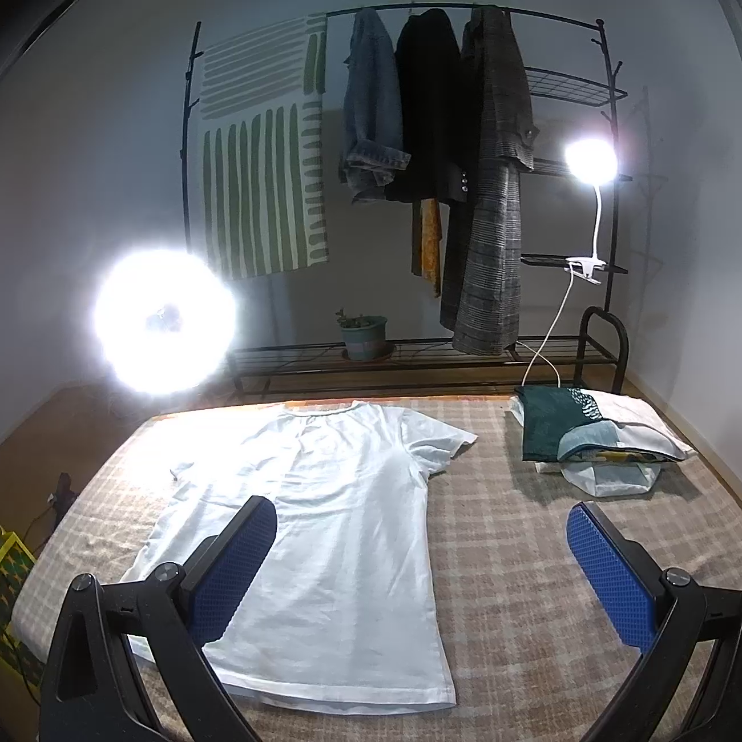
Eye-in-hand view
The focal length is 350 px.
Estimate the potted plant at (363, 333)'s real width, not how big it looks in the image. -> 131 millimeters
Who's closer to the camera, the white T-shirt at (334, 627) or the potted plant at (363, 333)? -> the white T-shirt
